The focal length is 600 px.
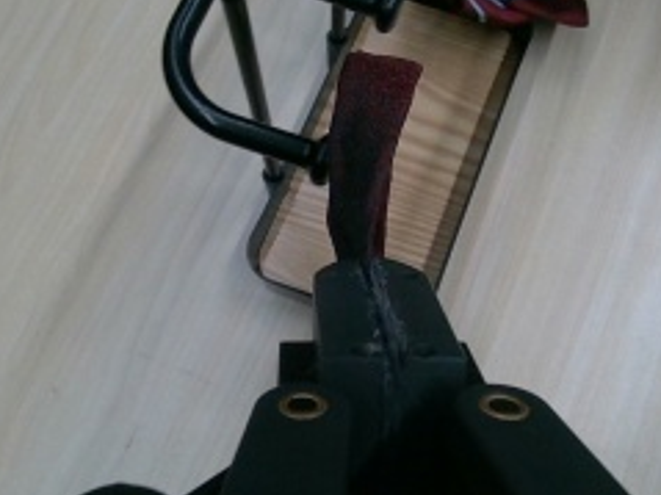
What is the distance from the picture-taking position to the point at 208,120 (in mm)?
155

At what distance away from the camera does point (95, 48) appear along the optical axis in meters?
0.389

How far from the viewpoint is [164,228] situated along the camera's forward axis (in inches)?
13.71

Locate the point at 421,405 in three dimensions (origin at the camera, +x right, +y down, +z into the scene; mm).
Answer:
(12, 21, 81)

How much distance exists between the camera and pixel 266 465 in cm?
6.1

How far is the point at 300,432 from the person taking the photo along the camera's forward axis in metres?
0.067

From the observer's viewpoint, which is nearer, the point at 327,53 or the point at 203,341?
the point at 203,341

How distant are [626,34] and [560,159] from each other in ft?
0.309

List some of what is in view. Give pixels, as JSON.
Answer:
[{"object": "black rack", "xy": [239, 64]}]

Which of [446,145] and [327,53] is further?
[327,53]

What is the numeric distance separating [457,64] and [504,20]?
0.124 ft

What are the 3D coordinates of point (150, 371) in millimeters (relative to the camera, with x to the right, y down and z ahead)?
(-98, 68, 323)

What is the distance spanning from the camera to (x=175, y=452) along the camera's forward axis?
1.015 ft

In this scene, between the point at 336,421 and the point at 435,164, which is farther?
the point at 435,164

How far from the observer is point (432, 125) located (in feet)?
1.146

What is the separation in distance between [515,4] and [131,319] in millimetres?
275

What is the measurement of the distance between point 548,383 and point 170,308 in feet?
0.681

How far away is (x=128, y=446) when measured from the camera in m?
0.311
